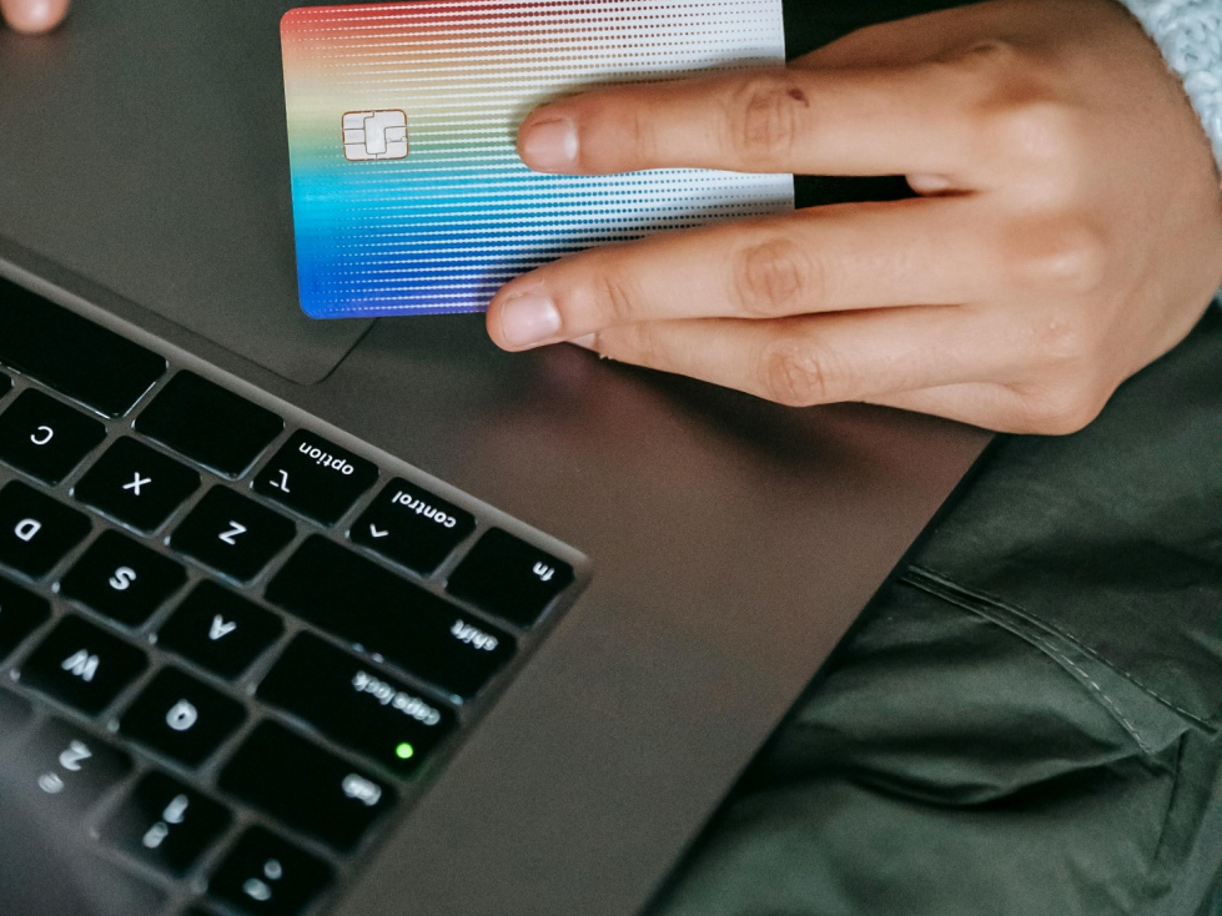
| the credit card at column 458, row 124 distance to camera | 17 inches |
